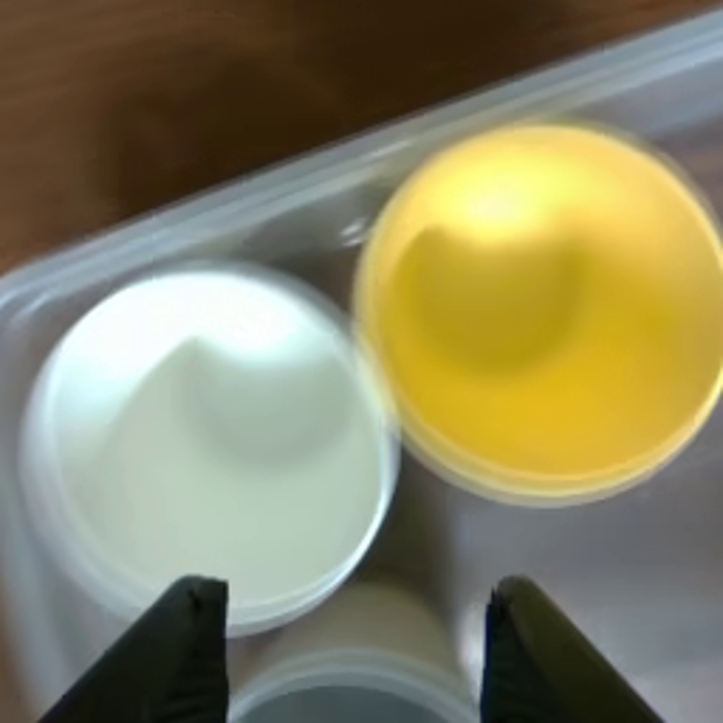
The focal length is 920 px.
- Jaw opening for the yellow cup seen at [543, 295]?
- 7.2 cm
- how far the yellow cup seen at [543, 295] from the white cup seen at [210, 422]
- 8.0 cm
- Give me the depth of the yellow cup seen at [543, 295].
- 20.9 cm
